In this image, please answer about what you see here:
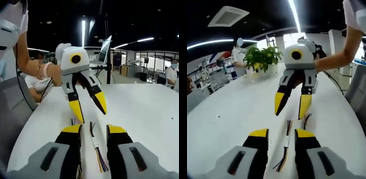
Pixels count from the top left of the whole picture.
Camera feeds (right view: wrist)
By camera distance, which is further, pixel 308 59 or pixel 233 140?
pixel 233 140

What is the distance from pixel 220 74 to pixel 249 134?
256.2 centimetres

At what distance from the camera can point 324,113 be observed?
22.4 cm

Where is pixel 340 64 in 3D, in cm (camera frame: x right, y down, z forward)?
(27.6, -11.3, 24.7)

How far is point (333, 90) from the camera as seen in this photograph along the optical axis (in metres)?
0.34

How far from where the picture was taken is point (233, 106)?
385 millimetres

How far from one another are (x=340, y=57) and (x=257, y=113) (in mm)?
429

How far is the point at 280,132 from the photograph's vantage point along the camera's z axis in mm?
200

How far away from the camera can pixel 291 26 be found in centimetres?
345.9

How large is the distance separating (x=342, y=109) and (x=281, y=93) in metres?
0.24

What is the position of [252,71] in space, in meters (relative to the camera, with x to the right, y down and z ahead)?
(-0.251, -0.188, 0.765)

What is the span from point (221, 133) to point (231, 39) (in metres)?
5.01

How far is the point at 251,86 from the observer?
2.059 feet

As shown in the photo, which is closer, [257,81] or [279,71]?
[257,81]

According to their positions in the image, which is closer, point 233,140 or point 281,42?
point 233,140

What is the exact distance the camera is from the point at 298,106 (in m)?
0.29

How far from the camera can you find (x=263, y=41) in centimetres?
494.3
